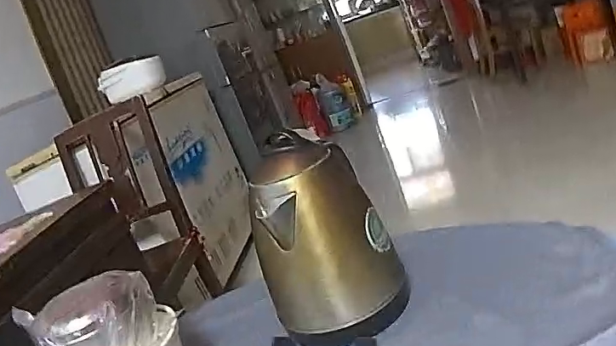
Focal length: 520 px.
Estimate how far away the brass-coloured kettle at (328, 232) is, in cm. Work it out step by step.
Physical size ≈ 13.5 cm
Edges: (260, 261), (377, 212)
Apparent size = √((377 − 260)² + (261 − 212)²) = 127 px
Depth = focal length × physical size / apparent size = 520 × 13.5 / 127 = 55.3 cm
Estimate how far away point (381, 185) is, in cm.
269.2
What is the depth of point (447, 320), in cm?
52.9
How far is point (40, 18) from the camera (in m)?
2.308
